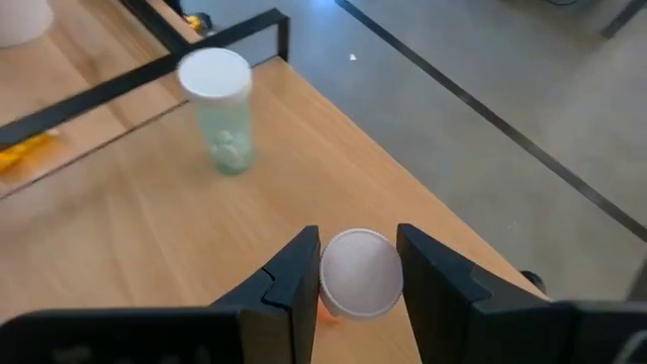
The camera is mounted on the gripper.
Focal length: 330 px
Taking depth into account, what's the distance between the pale shelf at 152,211 and the white-capped bottle at 356,273, in meters? approx. 0.117m
Taking depth into account, what's the distance between the surface at 495,236 and the standing teal bottle at 223,111, in meters? approx. 1.423m
Taking depth into account, what's the distance between the surface at 129,267 and the surface at 251,204, in meters? approx. 0.060m
